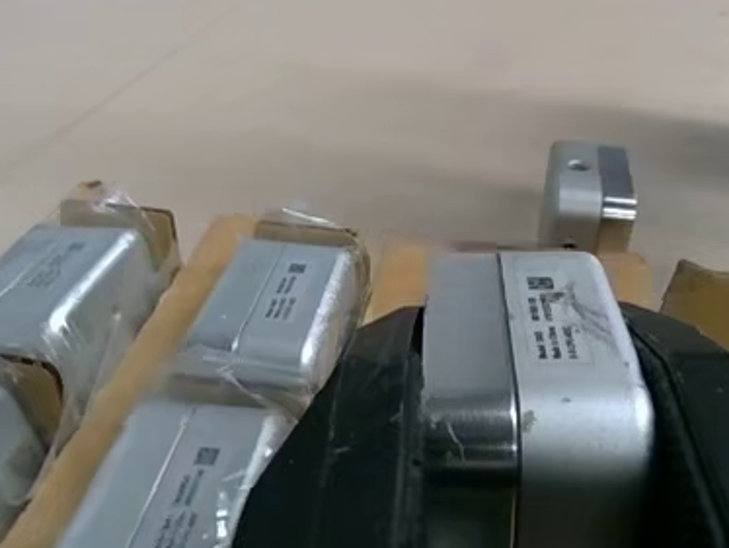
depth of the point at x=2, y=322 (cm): 14
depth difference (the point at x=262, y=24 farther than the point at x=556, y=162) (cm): 21
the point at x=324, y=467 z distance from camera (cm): 6
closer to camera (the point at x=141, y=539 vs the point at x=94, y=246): point at x=141, y=539
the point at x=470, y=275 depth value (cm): 9
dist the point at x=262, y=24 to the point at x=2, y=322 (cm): 31
